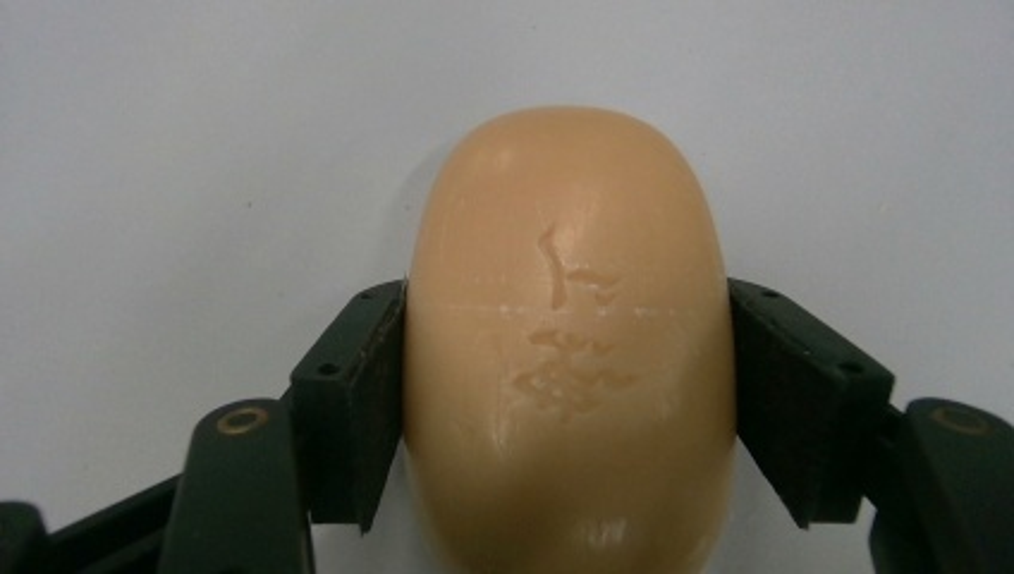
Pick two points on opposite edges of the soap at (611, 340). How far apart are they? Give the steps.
True size ≈ 5.2 cm
Edges: (405, 340), (730, 340)
Size in the image = 730 − 405 = 325 px
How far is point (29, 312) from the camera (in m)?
0.113
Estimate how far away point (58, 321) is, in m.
0.112
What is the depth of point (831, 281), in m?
0.108
